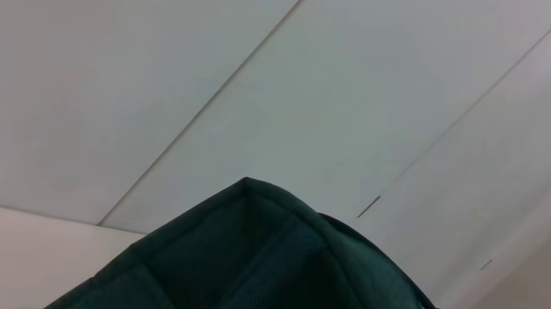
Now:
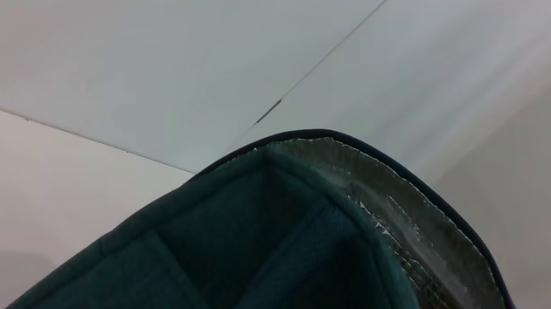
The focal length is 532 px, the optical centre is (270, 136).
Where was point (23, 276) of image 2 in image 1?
out of view
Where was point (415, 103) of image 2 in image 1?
[513, 179]
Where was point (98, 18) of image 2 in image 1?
[232, 163]
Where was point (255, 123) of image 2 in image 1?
[357, 218]
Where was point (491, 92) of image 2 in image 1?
out of view
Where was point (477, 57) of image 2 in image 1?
out of view
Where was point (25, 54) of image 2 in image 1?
[179, 196]
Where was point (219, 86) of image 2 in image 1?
[324, 195]
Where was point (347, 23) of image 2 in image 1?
[439, 128]
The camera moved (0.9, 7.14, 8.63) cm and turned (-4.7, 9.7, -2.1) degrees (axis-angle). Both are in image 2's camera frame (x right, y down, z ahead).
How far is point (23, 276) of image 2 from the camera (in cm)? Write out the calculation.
In image 1: out of view, so can't triangulate
Depth by eye ≈ 31.8 cm
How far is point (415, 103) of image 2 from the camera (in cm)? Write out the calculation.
In image 1: (513, 179)
Lens distortion: small
Corrected for the turn = (513, 179) rotated by (4.7, -9.7, 2.1) degrees = (410, 141)
Parallax in y = 141 − 103 = 38 px
Pixels from centre = 141 − 136 = 5 px
Depth = (focal length × move down − pixels from centre × move ahead) / parallax = (532 × 7.14 − 5 × 8.63) / 38 = (3798.48 − 43.15) / 38 = 3755.33 / 38 = 98.8 cm
